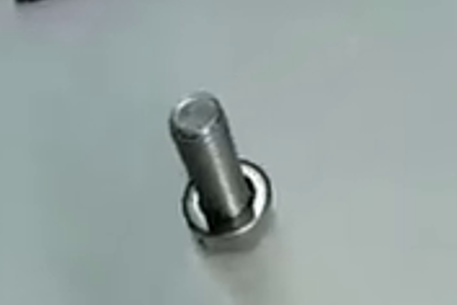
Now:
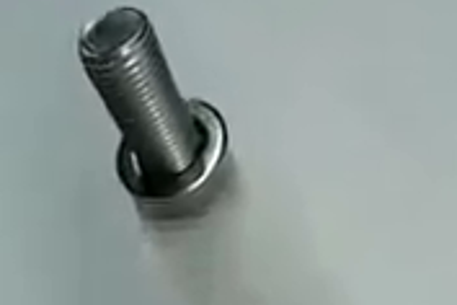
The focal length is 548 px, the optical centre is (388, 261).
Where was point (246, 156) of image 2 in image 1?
[284, 202]
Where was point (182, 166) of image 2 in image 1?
[236, 212]
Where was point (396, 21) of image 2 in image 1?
[398, 90]
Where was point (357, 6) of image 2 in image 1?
[365, 76]
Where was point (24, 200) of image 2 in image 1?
[90, 238]
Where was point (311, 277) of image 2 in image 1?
[340, 300]
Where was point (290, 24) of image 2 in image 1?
[310, 92]
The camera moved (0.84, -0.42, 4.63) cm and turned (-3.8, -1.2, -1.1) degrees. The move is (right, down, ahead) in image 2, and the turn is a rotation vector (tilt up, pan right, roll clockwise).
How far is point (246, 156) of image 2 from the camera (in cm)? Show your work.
Match in image 1: (284, 202)
Lens distortion: too large to triangulate
Depth ≈ 17.4 cm
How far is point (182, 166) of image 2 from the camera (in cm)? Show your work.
Match in image 1: (236, 212)
Lens distortion: too large to triangulate
Depth ≈ 15.0 cm
